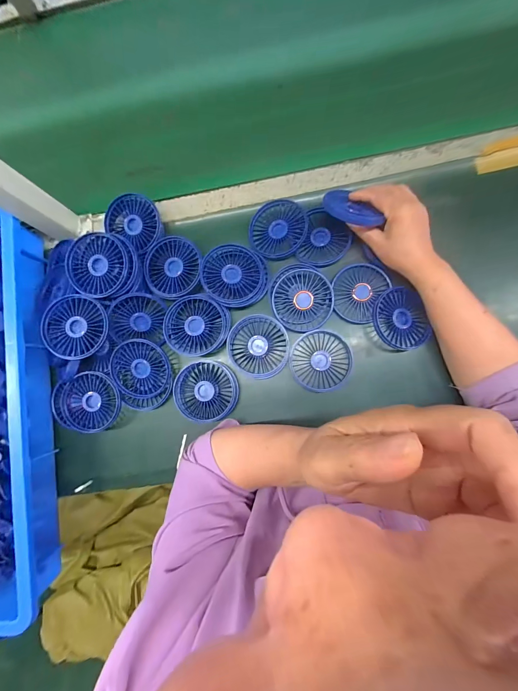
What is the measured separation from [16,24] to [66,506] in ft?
3.995

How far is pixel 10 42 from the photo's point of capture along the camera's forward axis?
0.511 metres

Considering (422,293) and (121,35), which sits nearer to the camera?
(422,293)

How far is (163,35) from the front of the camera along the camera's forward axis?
20.11 inches

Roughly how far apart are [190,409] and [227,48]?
0.651 metres

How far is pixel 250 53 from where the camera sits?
530 mm

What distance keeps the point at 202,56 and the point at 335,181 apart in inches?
15.12

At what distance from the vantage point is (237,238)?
44.0 centimetres

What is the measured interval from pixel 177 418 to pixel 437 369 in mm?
383

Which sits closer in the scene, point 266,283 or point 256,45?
point 266,283

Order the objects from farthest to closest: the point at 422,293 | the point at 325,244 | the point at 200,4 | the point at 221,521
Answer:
the point at 200,4, the point at 325,244, the point at 422,293, the point at 221,521

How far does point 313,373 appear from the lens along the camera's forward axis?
16.68 inches

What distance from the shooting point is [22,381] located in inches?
15.30

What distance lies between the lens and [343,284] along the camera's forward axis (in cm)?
41.2

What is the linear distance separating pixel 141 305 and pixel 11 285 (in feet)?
0.557

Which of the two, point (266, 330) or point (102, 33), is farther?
point (102, 33)

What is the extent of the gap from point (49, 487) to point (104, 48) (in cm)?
75.5

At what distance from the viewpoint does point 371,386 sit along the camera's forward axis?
0.414 metres

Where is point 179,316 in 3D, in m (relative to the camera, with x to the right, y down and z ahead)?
(-0.117, -0.042, 0.425)

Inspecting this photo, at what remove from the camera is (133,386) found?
17.10 inches

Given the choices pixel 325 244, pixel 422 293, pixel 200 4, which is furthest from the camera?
pixel 200 4

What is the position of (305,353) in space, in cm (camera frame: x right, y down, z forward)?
(6.9, 1.2, 42.5)

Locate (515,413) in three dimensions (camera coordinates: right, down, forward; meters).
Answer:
(0.273, 0.073, 0.307)
